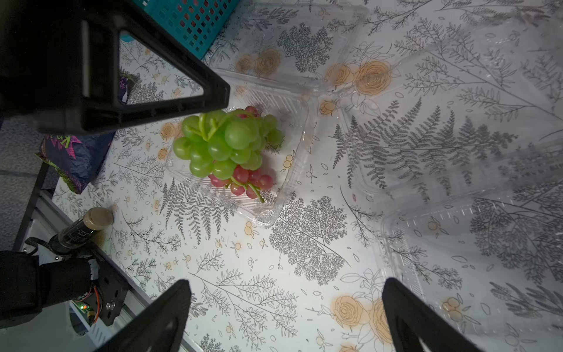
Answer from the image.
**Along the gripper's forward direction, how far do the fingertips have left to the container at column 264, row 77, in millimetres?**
About 251 millimetres along the axis.

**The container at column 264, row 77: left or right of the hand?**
Hmm, left.

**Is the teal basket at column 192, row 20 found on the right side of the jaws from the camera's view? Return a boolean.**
False

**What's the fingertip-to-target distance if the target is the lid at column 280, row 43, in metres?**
Distance is 0.295 metres.

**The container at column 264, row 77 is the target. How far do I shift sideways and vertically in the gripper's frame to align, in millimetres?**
Move the gripper 30 millimetres to the left and 81 millimetres up.

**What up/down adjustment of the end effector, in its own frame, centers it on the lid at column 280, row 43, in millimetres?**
The TCP, moving up or down in the tool frame to center on the lid at column 280, row 43, needs to go 122 millimetres up.

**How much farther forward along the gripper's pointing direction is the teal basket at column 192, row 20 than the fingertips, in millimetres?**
The teal basket at column 192, row 20 is 282 millimetres ahead.

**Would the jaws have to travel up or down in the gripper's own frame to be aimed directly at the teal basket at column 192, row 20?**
Shift up.

